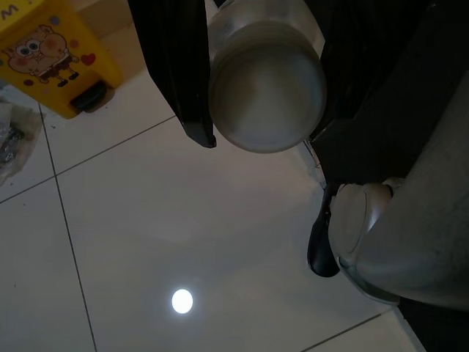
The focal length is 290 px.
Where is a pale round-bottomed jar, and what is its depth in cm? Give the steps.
Location: (268, 84)
Edges: (210, 77), (324, 75)
Size in pixels = √((324 - 210)² + (77 - 75)²) = 114 px
True size ≈ 3.2 cm
Distance from the camera = focal length × true size / size in pixels = 290 × 3.2 / 114 = 8.1 cm
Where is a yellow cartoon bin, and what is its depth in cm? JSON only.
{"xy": [51, 51], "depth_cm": 53.0}
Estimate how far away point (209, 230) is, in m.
0.607
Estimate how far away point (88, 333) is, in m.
0.603
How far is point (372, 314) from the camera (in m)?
0.518
